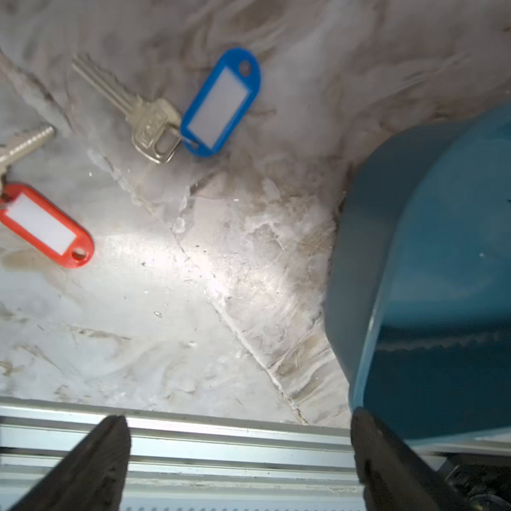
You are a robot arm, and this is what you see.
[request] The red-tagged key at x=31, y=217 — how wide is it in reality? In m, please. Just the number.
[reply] 0.023
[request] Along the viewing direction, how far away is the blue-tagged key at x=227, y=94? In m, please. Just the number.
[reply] 0.135
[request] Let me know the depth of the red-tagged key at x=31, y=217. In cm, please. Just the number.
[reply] 14.4
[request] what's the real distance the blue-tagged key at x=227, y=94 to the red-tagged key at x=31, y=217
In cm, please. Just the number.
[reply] 11.2
